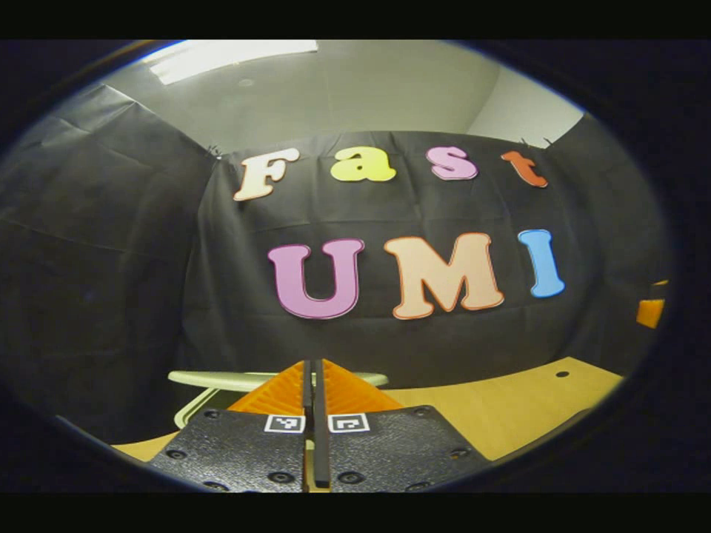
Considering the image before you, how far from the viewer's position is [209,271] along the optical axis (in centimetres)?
74.6

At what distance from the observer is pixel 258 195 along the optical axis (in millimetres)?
805

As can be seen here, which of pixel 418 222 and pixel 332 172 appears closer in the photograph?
pixel 418 222

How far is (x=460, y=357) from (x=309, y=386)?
2.312ft

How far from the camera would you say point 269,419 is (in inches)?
2.59

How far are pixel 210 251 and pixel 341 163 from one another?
2.084 feet

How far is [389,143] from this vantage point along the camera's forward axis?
0.820 m

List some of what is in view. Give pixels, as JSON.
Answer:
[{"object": "raised lid", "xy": [213, 380]}]

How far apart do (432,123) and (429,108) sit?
275 mm

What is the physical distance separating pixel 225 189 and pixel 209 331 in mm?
680

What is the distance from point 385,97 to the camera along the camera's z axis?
1.457 meters

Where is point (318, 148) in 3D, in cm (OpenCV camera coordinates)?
(-13.7, -56.5, 85.8)

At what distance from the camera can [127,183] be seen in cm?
42.0

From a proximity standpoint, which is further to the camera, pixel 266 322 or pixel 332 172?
pixel 332 172

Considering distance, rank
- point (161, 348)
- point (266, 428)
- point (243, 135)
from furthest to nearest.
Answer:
point (243, 135), point (161, 348), point (266, 428)

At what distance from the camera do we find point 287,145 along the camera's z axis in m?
0.894

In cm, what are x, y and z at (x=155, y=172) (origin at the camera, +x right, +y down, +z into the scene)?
(-69.7, -40.3, 54.2)

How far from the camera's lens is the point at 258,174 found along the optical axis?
84.7 centimetres
